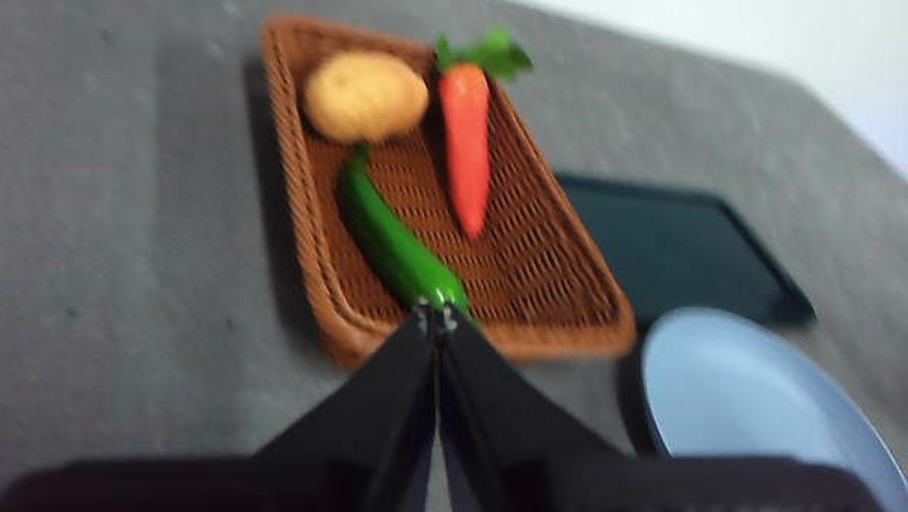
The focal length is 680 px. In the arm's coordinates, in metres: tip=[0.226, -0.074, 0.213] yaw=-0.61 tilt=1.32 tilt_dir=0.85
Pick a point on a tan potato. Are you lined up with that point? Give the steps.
Tan potato: pixel (365, 94)
Where the gripper would land if lowered straight down: below the picture
Gap right in the picture ~ 0.003 m
Gap up in the picture ~ 0.315 m
Picture right, in the arm's axes = (cos(yaw), sin(yaw)) = (cos(-0.61), sin(-0.61)) = (0.820, -0.573)
Picture up, in the arm's axes = (-sin(yaw), cos(yaw)) = (0.573, 0.820)
Move = gap right * picture right + gap up * picture up = 0.003 * (0.820, -0.573) + 0.315 * (0.573, 0.820) = (0.183, 0.257) m
Goal = tip + move = (0.226, -0.074) + (0.183, 0.257) = (0.409, 0.183) m
Distance to move = sqrt(0.183**2 + 0.257**2) = 0.315 m
Lined up (within 0.02 m)? 0.315 >= 0.02, so no
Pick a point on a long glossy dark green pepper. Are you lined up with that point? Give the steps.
Long glossy dark green pepper: pixel (389, 236)
Where the gripper would land if lowered straight down: below the picture
Gap right in the picture ~ 0.036 m
Gap up in the picture ~ 0.212 m
Picture right, in the arm's axes = (cos(yaw), sin(yaw)) = (cos(-0.61), sin(-0.61)) = (0.820, -0.573)
Picture up, in the arm's axes = (-sin(yaw), cos(yaw)) = (0.573, 0.820)
Move = gap right * picture right + gap up * picture up = 0.036 * (0.820, -0.573) + 0.212 * (0.573, 0.820) = (0.151, 0.153) m
Goal = tip + move = (0.226, -0.074) + (0.151, 0.153) = (0.377, 0.079) m
Distance to move = sqrt(0.151**2 + 0.153**2) = 0.215 m
Lined up (within 0.02 m)? 0.215 >= 0.02, so no
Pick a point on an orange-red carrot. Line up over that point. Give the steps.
Orange-red carrot: pixel (463, 144)
Where the gripper would land if lowered straight down: below the picture
Gap right in the picture ~ 0.082 m
Gap up in the picture ~ 0.319 m
Picture right, in the arm's axes = (cos(yaw), sin(yaw)) = (cos(-0.61), sin(-0.61)) = (0.820, -0.573)
Picture up, in the arm's axes = (-sin(yaw), cos(yaw)) = (0.573, 0.820)
Move = gap right * picture right + gap up * picture up = 0.082 * (0.820, -0.573) + 0.319 * (0.573, 0.820) = (0.250, 0.215) m
Goal = tip + move = (0.226, -0.074) + (0.250, 0.215) = (0.476, 0.141) m
Distance to move = sqrt(0.250**2 + 0.215**2) = 0.330 m
Lined up already (within 0.02 m)? 0.330 >= 0.02, so no
